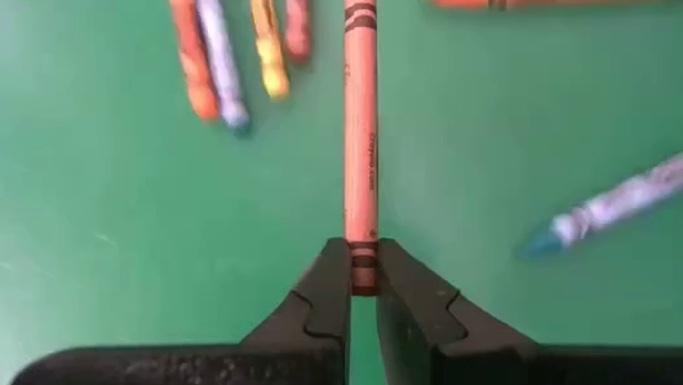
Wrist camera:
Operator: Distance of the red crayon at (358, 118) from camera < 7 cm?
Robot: Nope.
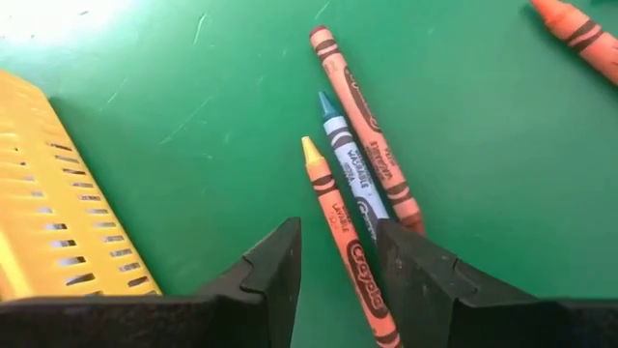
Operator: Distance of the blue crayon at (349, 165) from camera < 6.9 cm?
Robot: Nope.
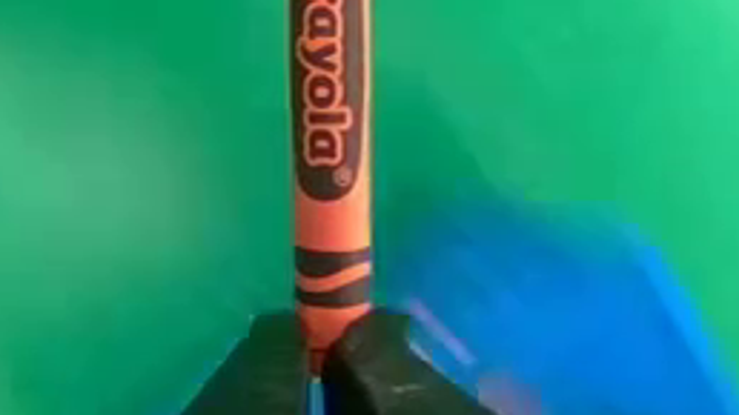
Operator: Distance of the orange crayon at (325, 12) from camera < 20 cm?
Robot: Yep.
